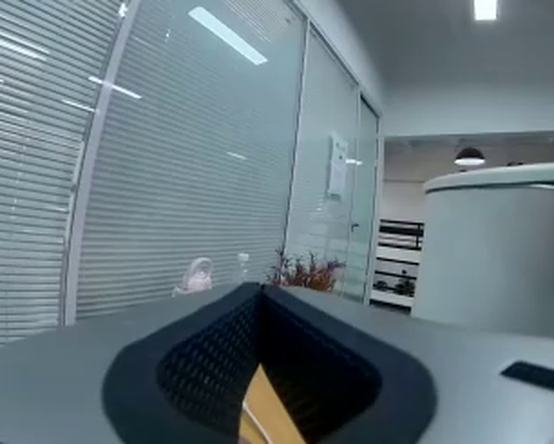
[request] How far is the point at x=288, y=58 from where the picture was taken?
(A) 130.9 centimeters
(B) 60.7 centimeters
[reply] (A)
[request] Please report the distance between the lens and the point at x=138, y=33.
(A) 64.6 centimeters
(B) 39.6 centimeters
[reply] (A)
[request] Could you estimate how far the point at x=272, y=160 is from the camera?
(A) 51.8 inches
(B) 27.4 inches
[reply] (A)
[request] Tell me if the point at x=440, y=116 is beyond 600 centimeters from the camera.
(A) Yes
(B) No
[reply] (B)
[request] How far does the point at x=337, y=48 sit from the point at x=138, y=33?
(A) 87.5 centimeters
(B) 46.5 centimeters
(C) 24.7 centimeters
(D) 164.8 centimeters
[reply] (D)
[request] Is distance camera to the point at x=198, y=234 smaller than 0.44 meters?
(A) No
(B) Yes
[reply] (A)
